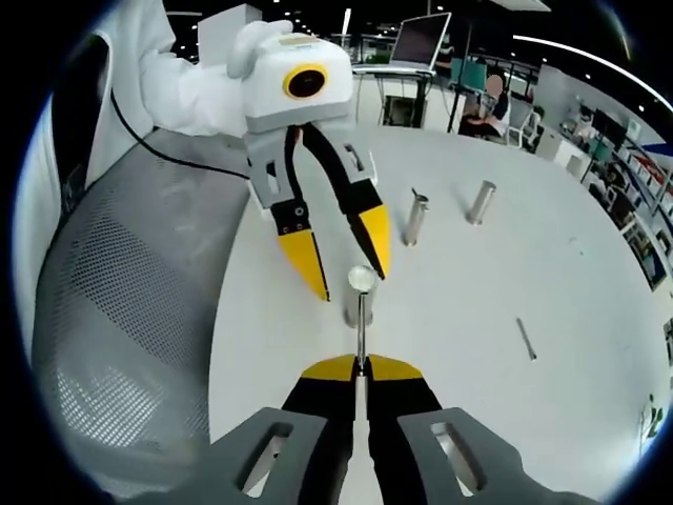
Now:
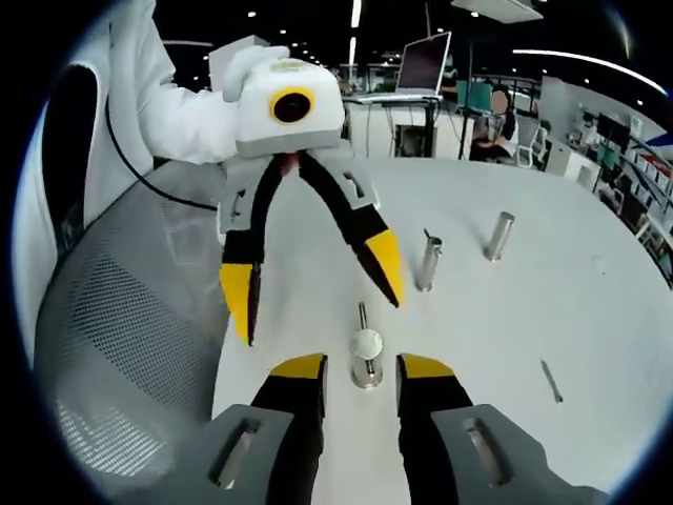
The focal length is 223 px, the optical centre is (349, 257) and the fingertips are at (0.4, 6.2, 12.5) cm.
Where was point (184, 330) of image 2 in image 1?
[180, 283]
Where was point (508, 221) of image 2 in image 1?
[490, 189]
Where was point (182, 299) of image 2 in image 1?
[178, 252]
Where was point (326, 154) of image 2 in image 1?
[329, 125]
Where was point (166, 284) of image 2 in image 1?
[162, 238]
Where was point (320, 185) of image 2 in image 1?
[321, 155]
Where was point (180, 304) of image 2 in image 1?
[176, 258]
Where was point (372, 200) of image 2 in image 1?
[370, 174]
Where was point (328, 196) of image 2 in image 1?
[328, 165]
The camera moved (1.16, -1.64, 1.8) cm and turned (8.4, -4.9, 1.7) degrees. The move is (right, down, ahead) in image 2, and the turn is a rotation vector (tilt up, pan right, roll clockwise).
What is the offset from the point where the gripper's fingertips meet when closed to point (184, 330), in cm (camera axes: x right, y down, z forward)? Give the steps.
Same point in image 1: (180, 283)
Lens distortion: too large to triangulate
Estimated depth ≈ 18.7 cm
Right of the camera ≈ -18.3 cm
Down from the camera ≈ 8.2 cm
Offset = (right, down, depth) − fingertips = (-18.3, 8.2, 18.7) − (0.4, 6.2, 12.5) = (-18.7, 2.0, 6.2) cm
Between the fingers? no
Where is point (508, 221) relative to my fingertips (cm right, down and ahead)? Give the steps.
Same point in image 1: (490, 189)
Lens distortion: too large to triangulate
Estimated depth ≈ 21.0 cm
Right of the camera ≈ 18.5 cm
Down from the camera ≈ -4.2 cm
Offset = (right, down, depth) − fingertips = (18.5, -4.2, 21.0) − (0.4, 6.2, 12.5) = (18.1, -10.4, 8.5) cm
Between the fingers? no
